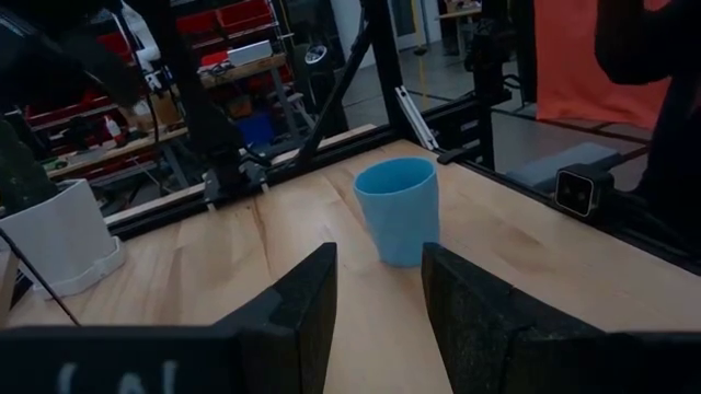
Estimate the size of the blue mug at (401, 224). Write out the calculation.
Actual size: about 12.3 cm
Edges: (392, 159), (407, 266)
Size in pixels = sqrt((407 - 392)^2 + (266 - 159)^2) = 108 px
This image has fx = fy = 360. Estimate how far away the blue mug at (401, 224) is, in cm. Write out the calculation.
Depth = focal length * actual size / size in pixels = 360 * 12.3 / 108 = 41.0 cm
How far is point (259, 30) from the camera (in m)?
3.812
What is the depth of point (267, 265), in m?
0.462
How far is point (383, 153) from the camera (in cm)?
71.8
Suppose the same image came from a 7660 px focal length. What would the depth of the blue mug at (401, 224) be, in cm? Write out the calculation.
Depth = focal length * actual size / size in pixels = 7660 * 12.3 / 108 = 872.4 cm
